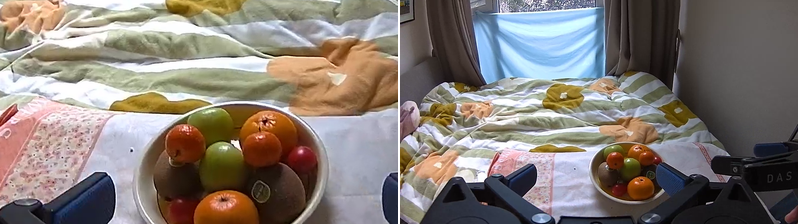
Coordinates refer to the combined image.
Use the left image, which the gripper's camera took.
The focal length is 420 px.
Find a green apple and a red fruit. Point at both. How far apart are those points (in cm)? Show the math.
Green apple: at (222, 165), depth ≈ 40.3 cm
Red fruit: at (302, 159), depth ≈ 41.4 cm
Gap across the image ≈ 8.0 cm
Depth gap = 41.4 - 40.3 = 1.1 cm
Distance = √(gap across the image² + depth gap²) = √(8.0² + 1.1²) = 8.1 cm
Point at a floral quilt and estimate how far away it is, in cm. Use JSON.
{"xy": [228, 25], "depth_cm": 102.1}
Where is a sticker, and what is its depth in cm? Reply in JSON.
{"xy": [260, 192], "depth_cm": 38.5}
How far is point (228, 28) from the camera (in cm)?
101.4
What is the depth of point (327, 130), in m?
0.497
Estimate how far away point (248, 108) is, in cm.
49.8
